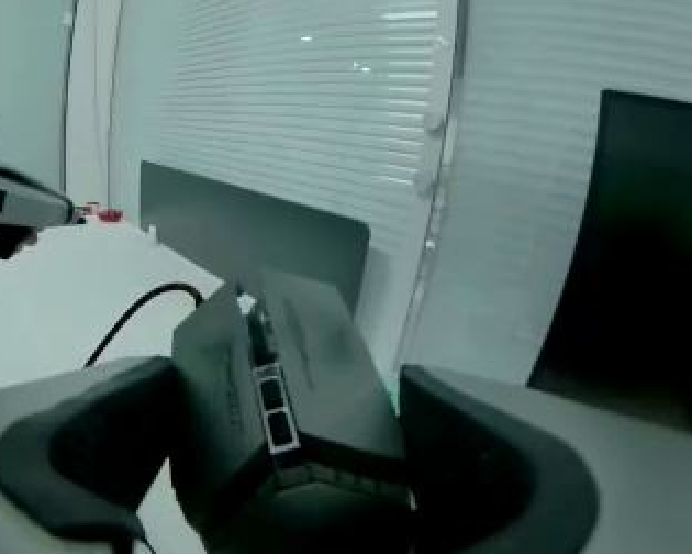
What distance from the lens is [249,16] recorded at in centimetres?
59.6

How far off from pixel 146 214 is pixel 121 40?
751mm

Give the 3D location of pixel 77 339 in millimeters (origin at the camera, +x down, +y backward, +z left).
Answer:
(133, -471, 454)

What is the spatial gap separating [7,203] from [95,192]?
156.6cm

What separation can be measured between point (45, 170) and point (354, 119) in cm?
210.7

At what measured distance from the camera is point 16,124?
1.215 metres

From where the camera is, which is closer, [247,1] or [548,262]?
[548,262]

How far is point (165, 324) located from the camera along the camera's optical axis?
594mm

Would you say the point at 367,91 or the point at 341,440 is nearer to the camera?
the point at 341,440

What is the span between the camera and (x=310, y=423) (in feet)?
0.332

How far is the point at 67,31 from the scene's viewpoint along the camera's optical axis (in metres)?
1.197

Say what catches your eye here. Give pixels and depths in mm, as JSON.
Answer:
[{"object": "computer mouse", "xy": [288, 489], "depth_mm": 92}]

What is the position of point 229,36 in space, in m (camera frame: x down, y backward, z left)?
(-0.588, -0.638, 0.275)

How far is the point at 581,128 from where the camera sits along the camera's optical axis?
1.282 ft

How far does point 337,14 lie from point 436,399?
2.200ft

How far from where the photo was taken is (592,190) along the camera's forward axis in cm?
29.2

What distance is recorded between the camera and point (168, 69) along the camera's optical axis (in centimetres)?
77.7

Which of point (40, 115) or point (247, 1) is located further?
point (40, 115)
